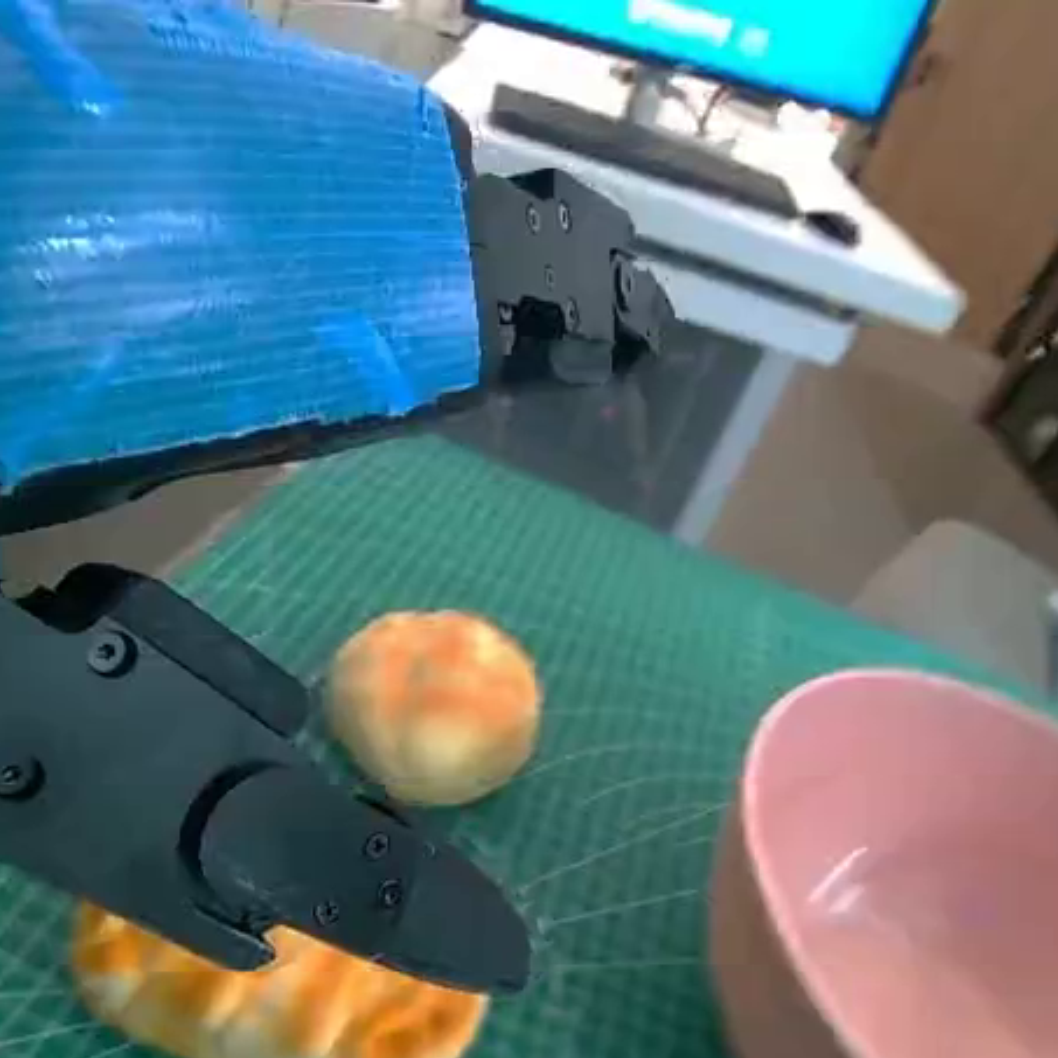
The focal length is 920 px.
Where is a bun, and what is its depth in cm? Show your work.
Position in the image: (433, 704)
Endpoints: (359, 628), (509, 778)
Size in pixels = sqrt((509 - 359)^2 + (778 - 628)^2) = 212 px
True size ≈ 7.7 cm
Distance from the camera = focal length * true size / size in pixels = 920 * 7.7 / 212 = 33.4 cm
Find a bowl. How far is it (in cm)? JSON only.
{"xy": [965, 914], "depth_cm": 33.4}
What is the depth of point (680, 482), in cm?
161.0
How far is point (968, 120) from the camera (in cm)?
341.8
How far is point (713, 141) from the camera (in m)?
1.370
